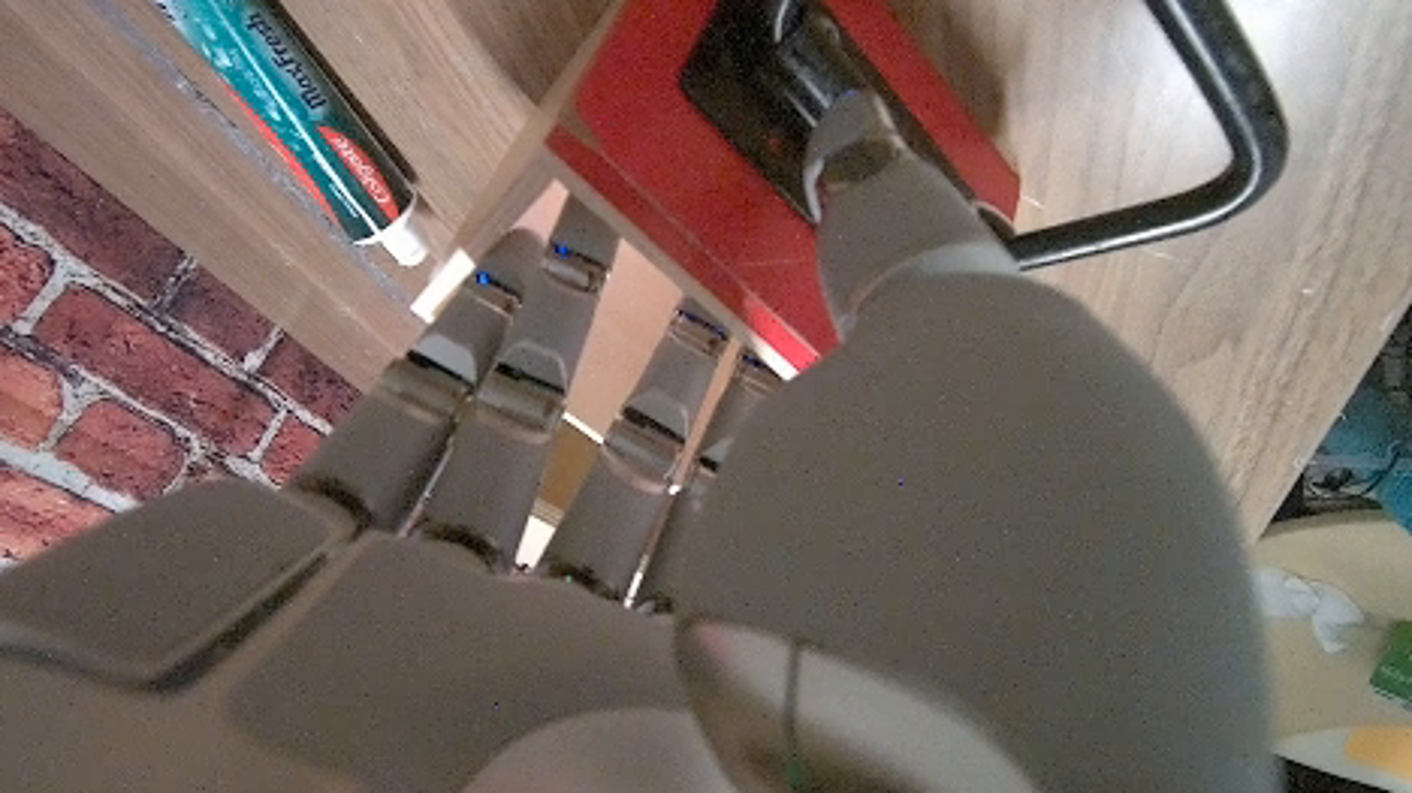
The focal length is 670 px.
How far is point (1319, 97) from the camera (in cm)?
14.3
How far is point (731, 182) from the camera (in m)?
0.120
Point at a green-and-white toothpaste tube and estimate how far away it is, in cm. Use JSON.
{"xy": [227, 19], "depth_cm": 24.4}
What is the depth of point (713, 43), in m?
0.121
